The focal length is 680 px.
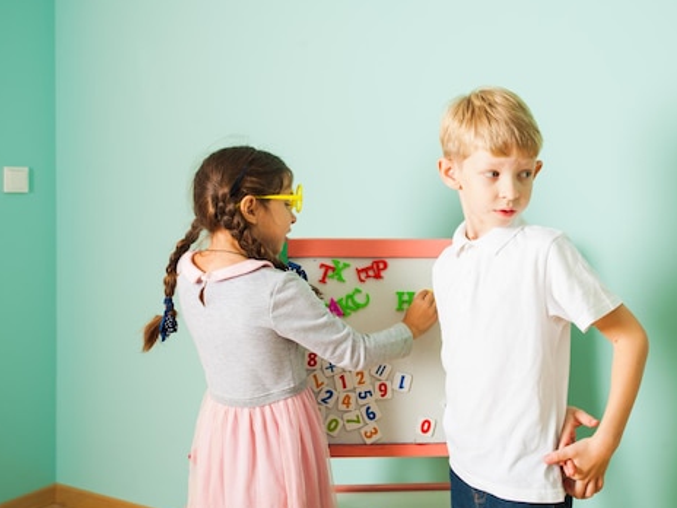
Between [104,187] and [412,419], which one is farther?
[104,187]

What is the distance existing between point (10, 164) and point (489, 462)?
1.92 meters

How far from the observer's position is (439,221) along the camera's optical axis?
66.5 inches

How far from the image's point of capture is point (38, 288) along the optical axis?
243cm

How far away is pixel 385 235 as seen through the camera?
177cm

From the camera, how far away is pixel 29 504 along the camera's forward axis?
2.45 meters

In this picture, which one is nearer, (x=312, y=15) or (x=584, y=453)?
(x=584, y=453)

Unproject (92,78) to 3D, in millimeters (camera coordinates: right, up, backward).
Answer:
(-832, 597, -2334)

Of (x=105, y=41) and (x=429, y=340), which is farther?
(x=105, y=41)

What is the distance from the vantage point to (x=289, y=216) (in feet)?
4.60

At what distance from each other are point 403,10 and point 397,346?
34.8 inches

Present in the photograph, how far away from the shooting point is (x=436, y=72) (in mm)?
1671

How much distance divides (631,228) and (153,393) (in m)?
1.57

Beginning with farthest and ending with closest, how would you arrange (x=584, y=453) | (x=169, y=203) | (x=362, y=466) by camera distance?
(x=169, y=203)
(x=362, y=466)
(x=584, y=453)

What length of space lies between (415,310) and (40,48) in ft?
5.71

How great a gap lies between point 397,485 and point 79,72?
1.73m

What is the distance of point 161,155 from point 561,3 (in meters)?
1.30

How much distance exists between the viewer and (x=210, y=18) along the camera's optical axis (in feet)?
6.72

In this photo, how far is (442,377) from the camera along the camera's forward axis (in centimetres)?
146

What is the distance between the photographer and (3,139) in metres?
2.31

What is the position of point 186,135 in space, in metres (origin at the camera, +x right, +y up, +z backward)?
(-0.47, 0.37, -2.14)

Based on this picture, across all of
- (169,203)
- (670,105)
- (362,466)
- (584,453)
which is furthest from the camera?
(169,203)

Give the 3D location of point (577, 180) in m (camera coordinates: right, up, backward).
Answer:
(0.54, 0.17, -1.50)
